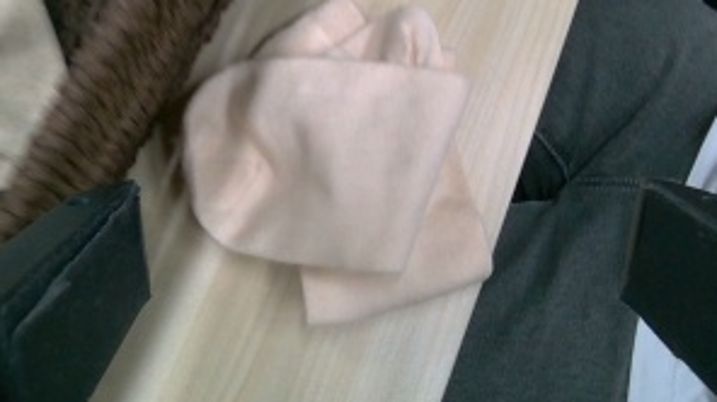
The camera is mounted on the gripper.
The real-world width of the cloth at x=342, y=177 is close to 10.3 centimetres.
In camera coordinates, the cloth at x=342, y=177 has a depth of 19.8 centimetres.
